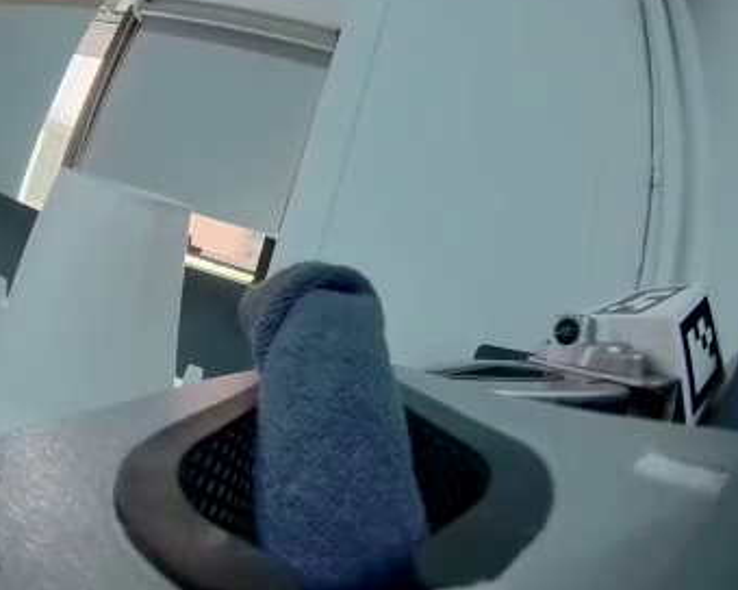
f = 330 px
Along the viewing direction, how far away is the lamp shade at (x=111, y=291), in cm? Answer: ~18.6 centimeters
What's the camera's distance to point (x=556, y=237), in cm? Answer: ~85.0 centimeters
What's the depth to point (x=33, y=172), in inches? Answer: ~27.3 inches
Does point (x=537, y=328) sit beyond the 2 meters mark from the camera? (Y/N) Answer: N
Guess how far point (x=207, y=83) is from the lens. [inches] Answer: ~30.3 inches
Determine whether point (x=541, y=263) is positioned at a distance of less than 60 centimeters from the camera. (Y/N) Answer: N
